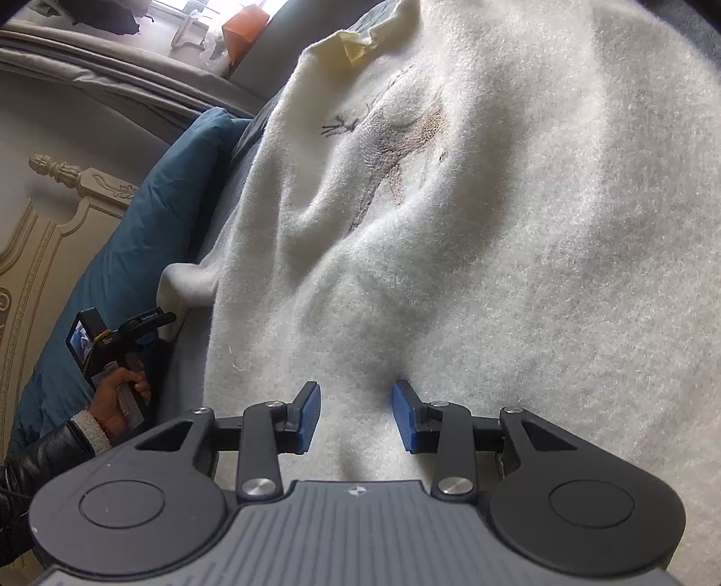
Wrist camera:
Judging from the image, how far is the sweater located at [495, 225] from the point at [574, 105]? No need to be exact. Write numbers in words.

seven centimetres

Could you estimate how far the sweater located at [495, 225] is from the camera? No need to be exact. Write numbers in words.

thirteen centimetres

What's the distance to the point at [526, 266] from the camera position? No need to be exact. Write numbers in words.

twelve centimetres

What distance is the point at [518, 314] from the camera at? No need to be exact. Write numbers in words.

twelve centimetres

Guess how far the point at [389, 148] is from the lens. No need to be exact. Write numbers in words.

twenty-one centimetres

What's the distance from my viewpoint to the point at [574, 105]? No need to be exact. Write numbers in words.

eleven centimetres

